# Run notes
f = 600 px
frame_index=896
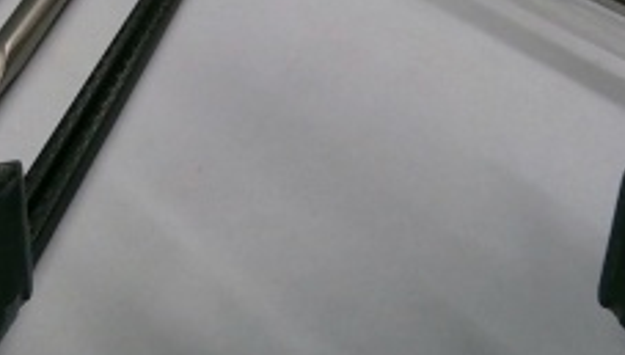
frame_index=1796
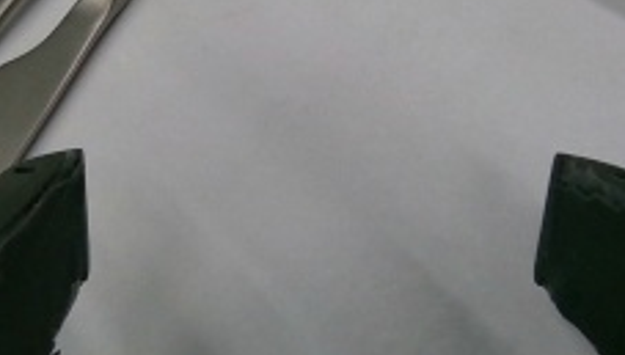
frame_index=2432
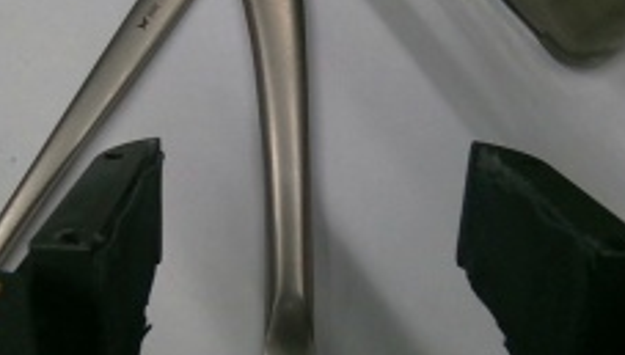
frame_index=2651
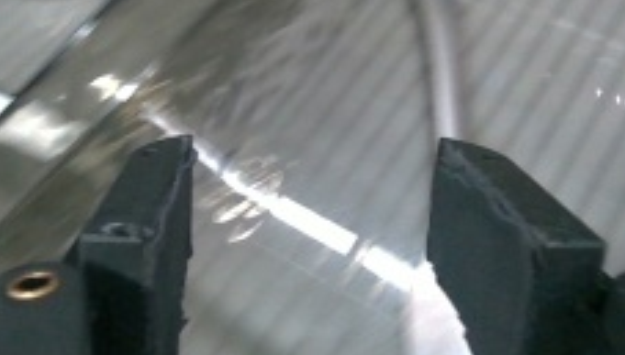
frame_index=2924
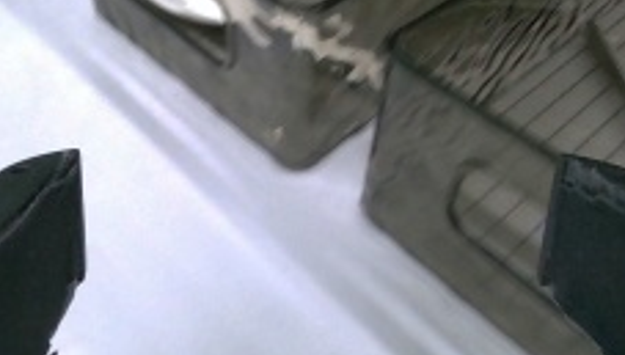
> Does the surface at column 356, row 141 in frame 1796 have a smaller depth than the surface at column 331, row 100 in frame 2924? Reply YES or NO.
YES
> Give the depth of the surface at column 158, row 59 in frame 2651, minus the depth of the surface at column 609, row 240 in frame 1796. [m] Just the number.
0.074
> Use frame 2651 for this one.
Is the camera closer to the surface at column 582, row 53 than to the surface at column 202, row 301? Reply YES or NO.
NO
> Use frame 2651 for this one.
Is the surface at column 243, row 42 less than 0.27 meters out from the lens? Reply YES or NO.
YES
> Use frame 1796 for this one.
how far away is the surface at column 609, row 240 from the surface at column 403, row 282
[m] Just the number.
0.050
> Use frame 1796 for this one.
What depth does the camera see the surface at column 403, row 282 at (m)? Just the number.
0.124
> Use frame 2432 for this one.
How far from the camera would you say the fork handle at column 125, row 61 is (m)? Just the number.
0.152
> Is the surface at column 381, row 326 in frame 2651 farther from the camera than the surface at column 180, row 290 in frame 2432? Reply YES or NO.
YES
